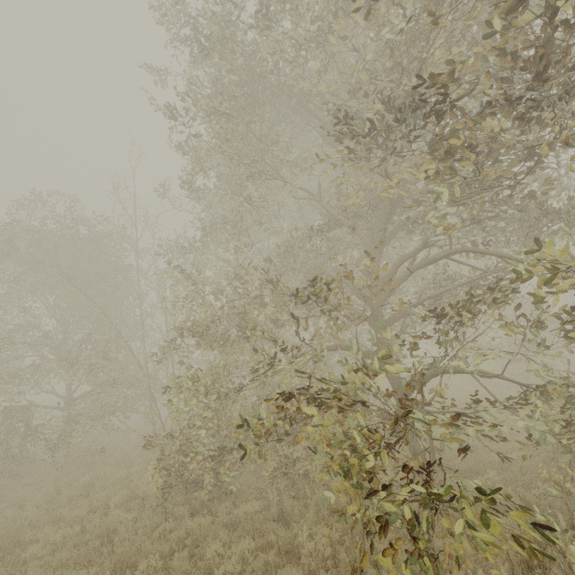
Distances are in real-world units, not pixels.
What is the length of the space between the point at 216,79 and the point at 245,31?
4.44ft

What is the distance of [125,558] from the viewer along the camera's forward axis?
6.36 m

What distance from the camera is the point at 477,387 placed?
16.1 m

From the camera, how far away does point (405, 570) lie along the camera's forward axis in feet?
8.73

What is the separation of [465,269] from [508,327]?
1698cm

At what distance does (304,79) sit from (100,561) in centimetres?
1243

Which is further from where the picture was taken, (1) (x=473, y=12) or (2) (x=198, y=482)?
(2) (x=198, y=482)

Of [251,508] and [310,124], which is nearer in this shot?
[251,508]

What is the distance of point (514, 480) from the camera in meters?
7.26

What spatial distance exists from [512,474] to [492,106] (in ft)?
28.3

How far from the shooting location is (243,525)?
7.37 metres

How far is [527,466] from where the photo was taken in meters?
7.57

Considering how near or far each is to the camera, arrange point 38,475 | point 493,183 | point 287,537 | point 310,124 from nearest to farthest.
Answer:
point 493,183
point 287,537
point 310,124
point 38,475

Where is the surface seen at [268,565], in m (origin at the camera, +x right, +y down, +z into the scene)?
(-0.41, 5.94, 6.14)

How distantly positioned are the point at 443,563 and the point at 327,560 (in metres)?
2.25

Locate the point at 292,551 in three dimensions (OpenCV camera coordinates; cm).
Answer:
(11, 602, 656)

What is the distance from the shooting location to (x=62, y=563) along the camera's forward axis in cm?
686

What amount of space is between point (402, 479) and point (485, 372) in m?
4.64

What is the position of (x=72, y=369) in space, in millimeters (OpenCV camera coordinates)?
(-9736, 3719, 13008)

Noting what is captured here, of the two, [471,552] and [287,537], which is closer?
[471,552]

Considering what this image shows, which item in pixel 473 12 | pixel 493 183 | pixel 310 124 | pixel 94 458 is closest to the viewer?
pixel 473 12

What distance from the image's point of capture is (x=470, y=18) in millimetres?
4359
